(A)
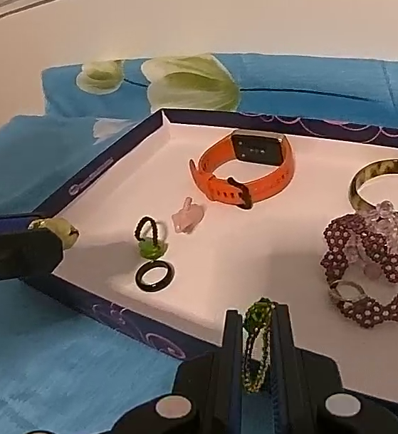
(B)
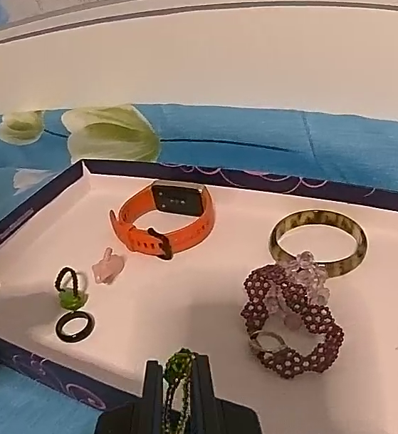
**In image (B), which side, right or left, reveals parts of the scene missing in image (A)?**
Right.

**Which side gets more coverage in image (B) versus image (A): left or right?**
Right.

